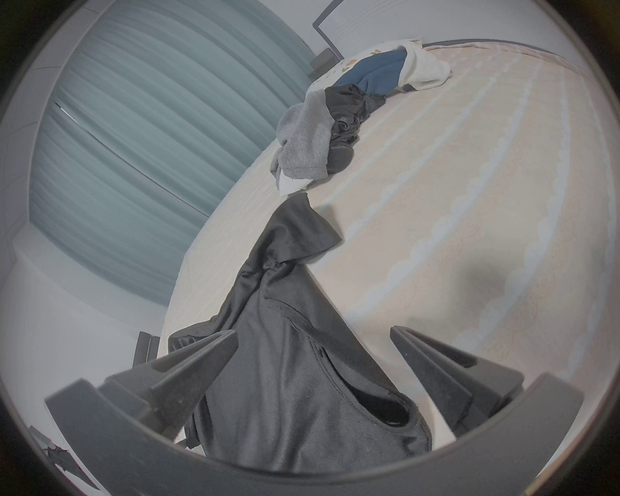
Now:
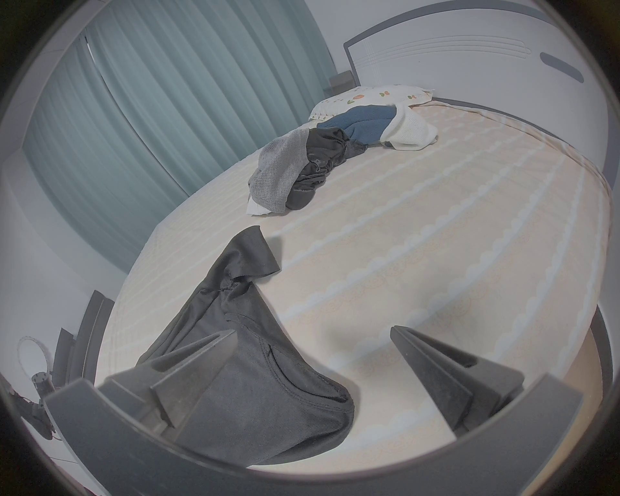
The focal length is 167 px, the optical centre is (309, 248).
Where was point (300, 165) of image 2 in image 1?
[328, 124]
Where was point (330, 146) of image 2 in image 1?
[350, 101]
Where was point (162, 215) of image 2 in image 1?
[188, 244]
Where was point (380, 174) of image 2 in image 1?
[418, 111]
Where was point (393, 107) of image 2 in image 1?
[401, 48]
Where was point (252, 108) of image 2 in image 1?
[246, 114]
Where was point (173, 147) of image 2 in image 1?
[180, 175]
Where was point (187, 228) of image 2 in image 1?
[216, 241]
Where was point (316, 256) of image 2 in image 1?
[396, 202]
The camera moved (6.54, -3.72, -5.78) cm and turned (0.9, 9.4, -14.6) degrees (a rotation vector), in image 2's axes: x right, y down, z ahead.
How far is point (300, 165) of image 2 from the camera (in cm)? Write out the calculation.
Same point in image 1: (328, 124)
Lens distortion: too large to triangulate
Estimated depth: about 33.5 cm
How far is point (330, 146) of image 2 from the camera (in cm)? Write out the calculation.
Same point in image 1: (350, 101)
Lens distortion: too large to triangulate
Estimated depth: about 35.9 cm
